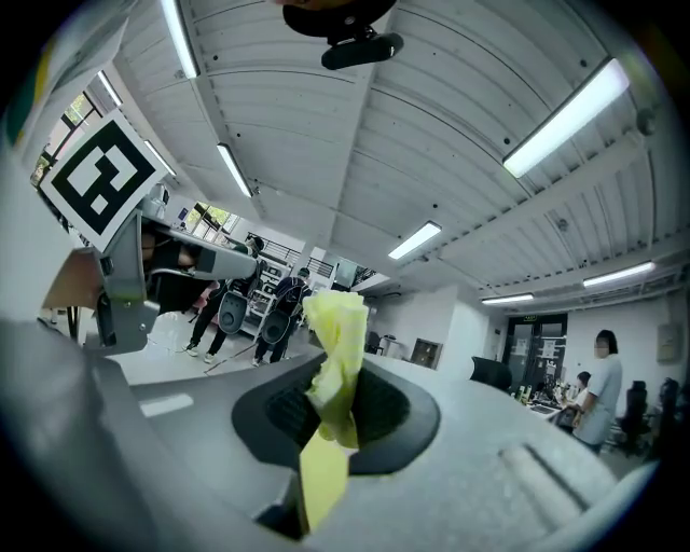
**Question:** If I'm looking through this camera, how far away is the spot at (x=493, y=281)? Tell me briefly.
**Answer:** Around 2.74 m.

**Question:** distance between the spot at (x=212, y=164) and the spot at (x=493, y=281)? Tell me briefly.
**Answer:** roughly 6.28 m

**Question:** The spot at (x=212, y=164) — depth? Tell me briefly.
**Answer:** 2.35 m, roughly.

**Question:** In terms of distance to the camera, which is greater: the spot at (x=465, y=177) or the spot at (x=392, y=256)? Answer in a sentence.
**Answer:** My answer is the spot at (x=392, y=256).

**Question:** is the spot at (x=259, y=203) closer than 2 m to the camera
**Answer:** No

